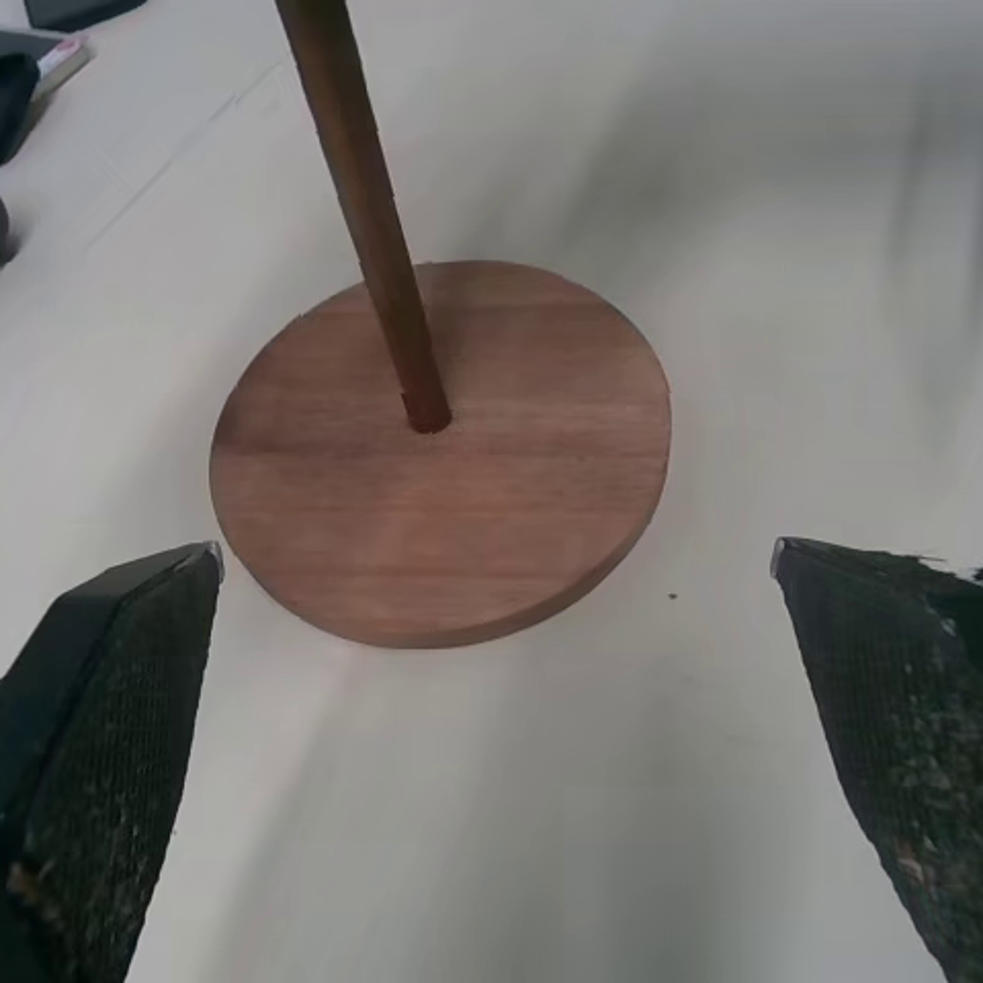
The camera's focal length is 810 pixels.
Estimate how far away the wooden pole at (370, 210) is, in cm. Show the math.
Physical span: about 1.1 cm
Edges: (344, 219), (394, 203)
Span in the image = sqrt((394 - 344)^2 + (219 - 203)^2) = 52 px
Depth = focal length * physical span / span in the image = 810 * 1.1 / 52 = 17.1 cm
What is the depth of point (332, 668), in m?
0.213
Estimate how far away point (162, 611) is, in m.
0.083
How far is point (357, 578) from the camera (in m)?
0.217
